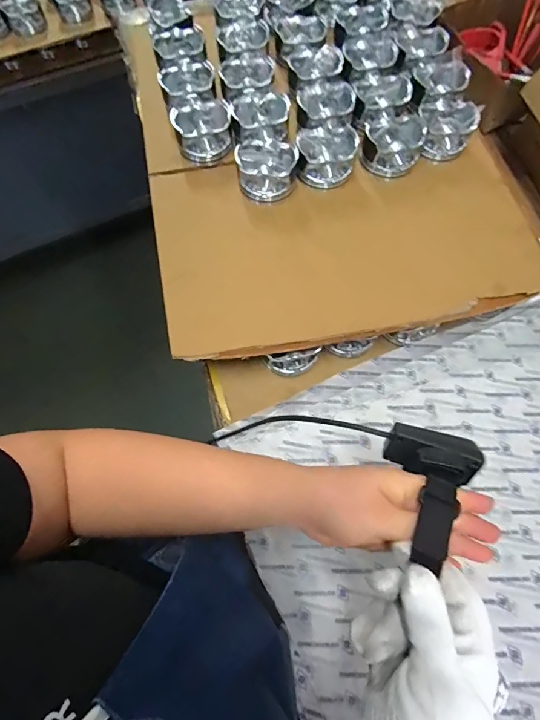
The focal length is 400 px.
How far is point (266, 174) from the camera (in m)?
0.525
